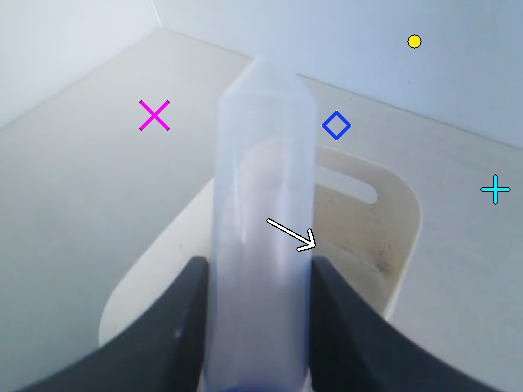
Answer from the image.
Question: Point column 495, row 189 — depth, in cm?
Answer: That's 45.6 cm.

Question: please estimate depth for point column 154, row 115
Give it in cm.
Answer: About 64.8 cm from the camera.

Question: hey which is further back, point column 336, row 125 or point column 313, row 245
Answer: It's point column 336, row 125.

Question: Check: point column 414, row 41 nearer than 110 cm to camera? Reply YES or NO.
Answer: YES

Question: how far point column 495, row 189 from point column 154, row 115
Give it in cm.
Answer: ~48.7 cm

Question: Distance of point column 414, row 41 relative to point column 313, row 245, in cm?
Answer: About 28.8 cm.

